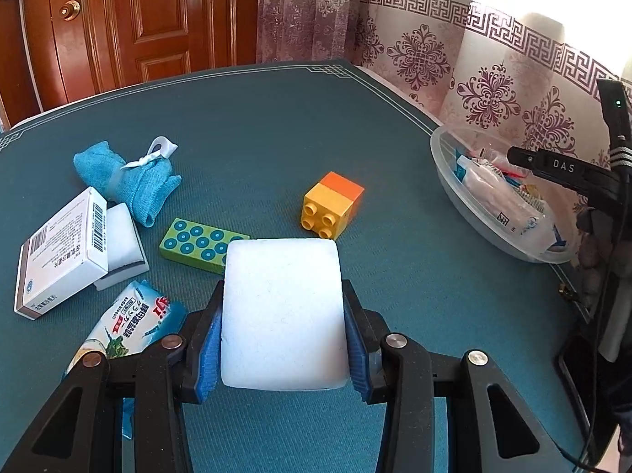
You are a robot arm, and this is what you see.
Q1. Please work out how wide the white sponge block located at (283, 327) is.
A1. 0.044 m

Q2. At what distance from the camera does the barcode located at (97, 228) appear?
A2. 0.151 m

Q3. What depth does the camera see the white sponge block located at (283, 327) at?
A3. 0.093 m

